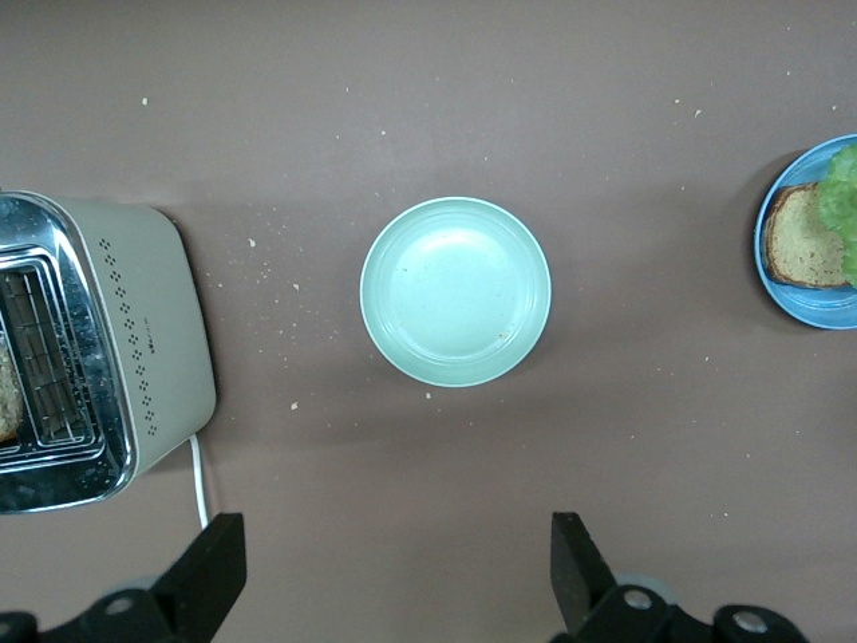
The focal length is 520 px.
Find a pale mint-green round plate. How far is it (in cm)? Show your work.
Pixel: (457, 277)
Edge pixels: (360, 292), (549, 292)
Apparent size = 549 - 360 = 189 px
True size ≈ 19.8 cm
Depth = focal length * true size / apparent size = 520 * 19.8 / 189 = 54.5 cm
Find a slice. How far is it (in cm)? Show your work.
Pixel: (801, 251)
Edge pixels: (796, 186), (807, 287)
Apparent size = sqrt((807 - 796)^2 + (287 - 186)^2) = 102 px
True size ≈ 10.5 cm
Depth = focal length * true size / apparent size = 520 * 10.5 / 102 = 53.5 cm
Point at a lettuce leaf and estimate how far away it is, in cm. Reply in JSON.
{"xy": [837, 190], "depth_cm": 49.7}
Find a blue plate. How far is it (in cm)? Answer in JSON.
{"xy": [825, 308], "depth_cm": 55.0}
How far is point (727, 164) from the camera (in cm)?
54.0
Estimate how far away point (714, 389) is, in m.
0.579
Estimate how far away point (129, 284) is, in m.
0.431
